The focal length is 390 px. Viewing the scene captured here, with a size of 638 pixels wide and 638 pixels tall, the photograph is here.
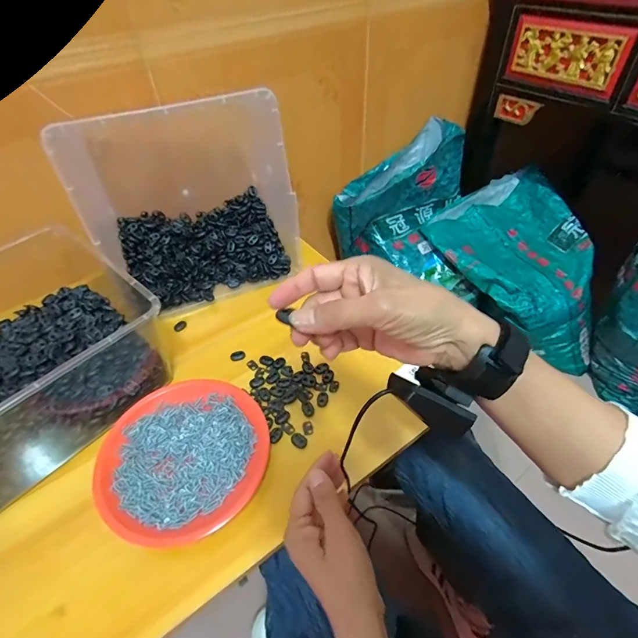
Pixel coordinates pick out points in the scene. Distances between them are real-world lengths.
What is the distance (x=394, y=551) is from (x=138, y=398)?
2.107ft

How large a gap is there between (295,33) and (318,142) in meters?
0.20

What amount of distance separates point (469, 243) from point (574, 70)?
17.09 inches

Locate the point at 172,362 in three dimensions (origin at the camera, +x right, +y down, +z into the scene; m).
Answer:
(-0.222, 0.067, 0.584)

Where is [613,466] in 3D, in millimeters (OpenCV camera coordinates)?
(207, 104, 271)

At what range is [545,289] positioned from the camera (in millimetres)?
991

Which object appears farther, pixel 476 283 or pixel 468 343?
pixel 476 283

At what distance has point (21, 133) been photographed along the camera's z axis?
53.7 centimetres

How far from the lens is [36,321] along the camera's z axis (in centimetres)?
55.9

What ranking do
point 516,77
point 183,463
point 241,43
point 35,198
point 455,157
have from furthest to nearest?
point 455,157
point 516,77
point 241,43
point 35,198
point 183,463

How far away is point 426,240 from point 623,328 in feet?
1.73

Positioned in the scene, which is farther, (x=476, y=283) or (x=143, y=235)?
(x=476, y=283)

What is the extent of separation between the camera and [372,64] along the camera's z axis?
0.83 m

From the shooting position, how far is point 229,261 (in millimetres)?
688

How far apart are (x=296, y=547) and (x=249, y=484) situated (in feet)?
0.50

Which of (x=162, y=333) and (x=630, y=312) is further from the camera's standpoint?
(x=630, y=312)

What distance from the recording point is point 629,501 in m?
0.27

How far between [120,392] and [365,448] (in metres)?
0.32

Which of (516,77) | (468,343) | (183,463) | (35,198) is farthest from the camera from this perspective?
(516,77)

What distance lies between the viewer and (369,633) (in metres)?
0.27

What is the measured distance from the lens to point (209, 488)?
17.19 inches

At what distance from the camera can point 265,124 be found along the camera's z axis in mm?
551

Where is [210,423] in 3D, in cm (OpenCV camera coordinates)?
(-13.8, 13.2, 48.6)
